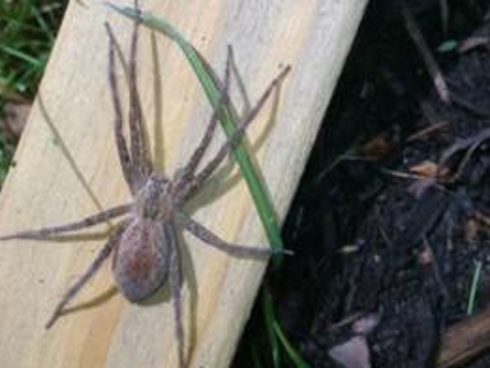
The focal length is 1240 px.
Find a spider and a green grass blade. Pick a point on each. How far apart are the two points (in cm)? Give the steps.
Spider: at (156, 205), depth ≈ 18.2 cm
Green grass blade: at (224, 122), depth ≈ 18.0 cm
Offset across the image ≈ 1.6 cm
Depth offset = 18.2 − 18.0 = 0.2 cm
Total distance = √(offset across the image² + depth offset²) = √(1.6² + 0.2²) = 1.6 cm
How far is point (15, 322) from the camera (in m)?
0.184
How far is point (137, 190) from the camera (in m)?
0.183
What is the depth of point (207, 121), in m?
0.183
